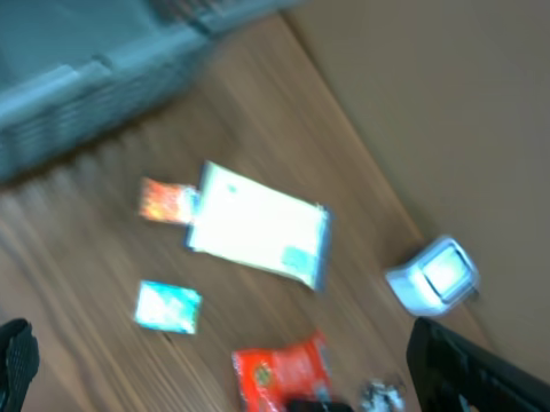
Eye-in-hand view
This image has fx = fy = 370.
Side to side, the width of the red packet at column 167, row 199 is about 51mm.
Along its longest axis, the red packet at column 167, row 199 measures 74mm.
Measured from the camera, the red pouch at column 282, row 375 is 533mm away.
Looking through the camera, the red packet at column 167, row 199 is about 514mm away.
